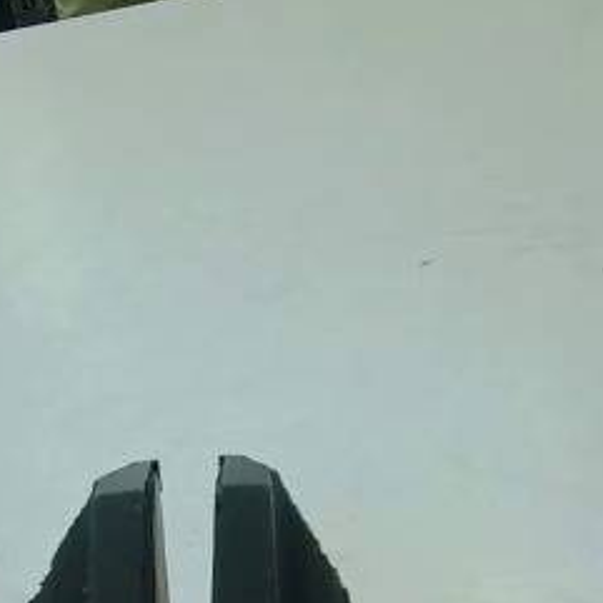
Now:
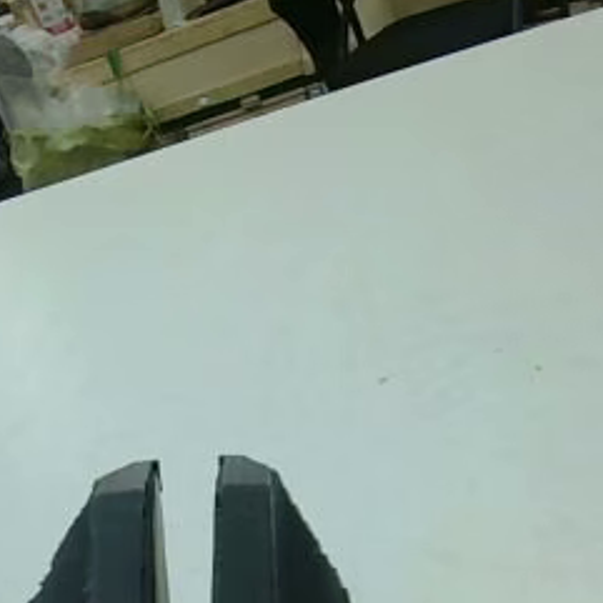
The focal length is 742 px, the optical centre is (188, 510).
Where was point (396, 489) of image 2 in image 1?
[423, 384]
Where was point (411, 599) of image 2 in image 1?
[421, 504]
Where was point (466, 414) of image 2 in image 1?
[515, 314]
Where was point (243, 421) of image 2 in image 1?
[264, 292]
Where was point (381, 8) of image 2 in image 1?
out of view
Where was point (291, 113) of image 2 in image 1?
out of view
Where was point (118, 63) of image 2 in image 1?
out of view
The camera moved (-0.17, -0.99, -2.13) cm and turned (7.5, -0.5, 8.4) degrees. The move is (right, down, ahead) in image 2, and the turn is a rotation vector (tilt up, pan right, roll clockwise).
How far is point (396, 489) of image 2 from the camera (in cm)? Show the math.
In image 1: (423, 384)
Lens distortion: small
Without the rotation = (423, 384) rotated by (-7.5, 0.5, -8.4) degrees = (413, 449)
Parallax in y = 449 - 489 = -40 px
Pixels from centre = 449 - 510 = -61 px
Depth = (focal length * move down - pixels from centre * move ahead) / parallax = (742 * (-0.99) - (-61) * (-2.13)) / (-40) = (-734.58 - 129.93) / (-40) = -864.51 / (-40) = 21.6 cm
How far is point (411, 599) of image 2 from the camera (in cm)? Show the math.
In image 1: (421, 504)
Lens distortion: small
Without the rotation = (421, 504) rotated by (-7.5, 0.5, -8.4) degrees = (433, 566)
Parallax in y = 566 - 599 = -33 px
Pixels from centre = 566 - 510 = 56 px
Depth = (focal length * move down - pixels from centre * move ahead) / parallax = (742 * (-0.99) - 56 * (-2.13)) / (-33) = (-734.58 - (-119.28)) / (-33) = -615.3 / (-33) = 18.6 cm
